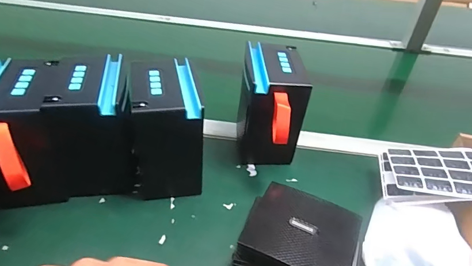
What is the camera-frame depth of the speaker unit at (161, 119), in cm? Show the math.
Opposite edges: (163, 60), (173, 197)
Physical span across the view ≈ 17.8 cm
Span in the image = √((173 − 163)² + (197 − 60)²) = 137 px
Focal length ≈ 340 px
Depth = focal length × physical span / span in the image = 340 × 17.8 / 137 = 44.2 cm
